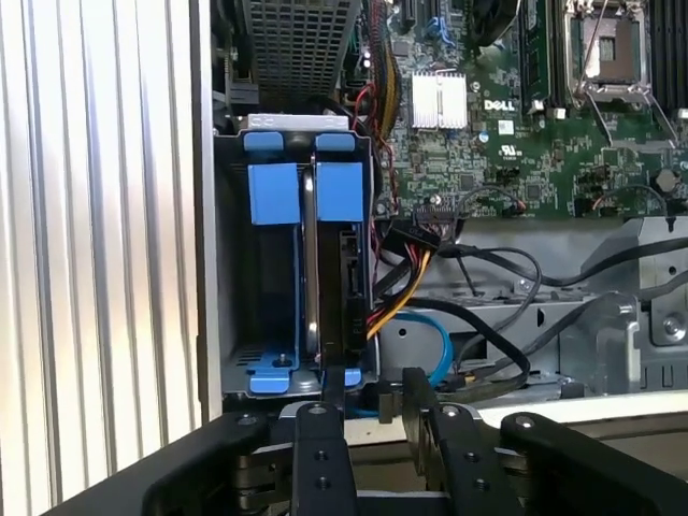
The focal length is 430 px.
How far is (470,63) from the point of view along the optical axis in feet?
1.126

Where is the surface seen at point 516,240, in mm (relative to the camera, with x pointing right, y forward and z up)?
(147, 362, 20)

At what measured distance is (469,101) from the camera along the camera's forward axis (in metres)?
0.343

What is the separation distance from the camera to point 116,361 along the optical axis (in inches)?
12.85

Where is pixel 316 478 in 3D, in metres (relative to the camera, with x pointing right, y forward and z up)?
(-0.006, 0.083, -0.043)

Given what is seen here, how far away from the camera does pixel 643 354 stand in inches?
10.85

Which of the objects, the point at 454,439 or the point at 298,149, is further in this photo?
the point at 298,149

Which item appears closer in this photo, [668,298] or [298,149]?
[298,149]

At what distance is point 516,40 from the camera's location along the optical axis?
348mm

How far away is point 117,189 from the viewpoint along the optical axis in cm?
32.7

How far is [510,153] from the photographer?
0.349m

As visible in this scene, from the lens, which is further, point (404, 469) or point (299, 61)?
point (299, 61)

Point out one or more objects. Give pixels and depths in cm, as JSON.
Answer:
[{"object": "disk", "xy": [310, 270], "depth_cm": 19.7}]

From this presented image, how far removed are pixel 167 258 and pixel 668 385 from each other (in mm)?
367

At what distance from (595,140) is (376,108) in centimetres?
21.6

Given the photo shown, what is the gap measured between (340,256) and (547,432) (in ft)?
0.372

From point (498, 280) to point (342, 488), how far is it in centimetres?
30.8

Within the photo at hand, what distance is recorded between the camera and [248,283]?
12.83 inches
